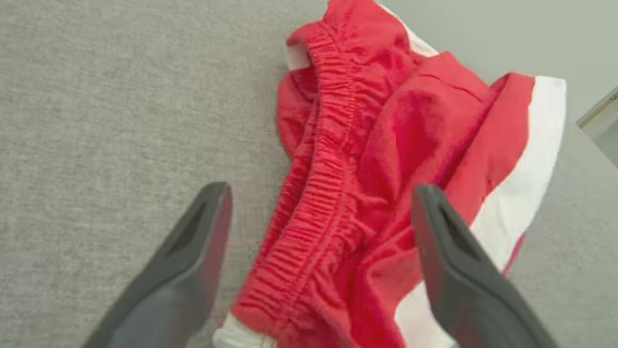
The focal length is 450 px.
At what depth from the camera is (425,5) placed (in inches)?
32.33

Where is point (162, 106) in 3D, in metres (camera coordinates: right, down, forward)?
(-0.066, -0.031, 0.201)

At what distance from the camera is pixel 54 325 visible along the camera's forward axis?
0.13m

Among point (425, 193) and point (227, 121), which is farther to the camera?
point (227, 121)

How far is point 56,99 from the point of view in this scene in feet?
0.57

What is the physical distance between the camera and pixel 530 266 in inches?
10.98

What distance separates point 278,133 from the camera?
0.749 ft

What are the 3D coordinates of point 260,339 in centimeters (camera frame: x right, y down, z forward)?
(-1.5, 5.1, 13.8)

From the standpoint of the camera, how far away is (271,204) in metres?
0.20

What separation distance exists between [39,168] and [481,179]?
170 mm

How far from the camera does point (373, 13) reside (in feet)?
0.86

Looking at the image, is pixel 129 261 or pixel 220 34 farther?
pixel 220 34

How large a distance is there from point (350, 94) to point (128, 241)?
114 mm

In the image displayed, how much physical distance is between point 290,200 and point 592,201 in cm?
37.0

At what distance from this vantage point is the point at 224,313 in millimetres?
156

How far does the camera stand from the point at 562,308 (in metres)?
0.27

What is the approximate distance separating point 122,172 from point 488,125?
15.9 centimetres

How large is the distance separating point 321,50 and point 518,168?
4.31 inches

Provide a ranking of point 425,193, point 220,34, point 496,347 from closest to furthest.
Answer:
point 496,347
point 425,193
point 220,34

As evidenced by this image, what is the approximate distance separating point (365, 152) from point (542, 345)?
0.13 metres

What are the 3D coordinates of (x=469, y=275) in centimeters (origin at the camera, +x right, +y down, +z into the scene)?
(2.8, 1.8, 7.7)

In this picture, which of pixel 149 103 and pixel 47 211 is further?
pixel 149 103

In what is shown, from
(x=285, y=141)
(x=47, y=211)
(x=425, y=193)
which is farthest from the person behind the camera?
(x=285, y=141)
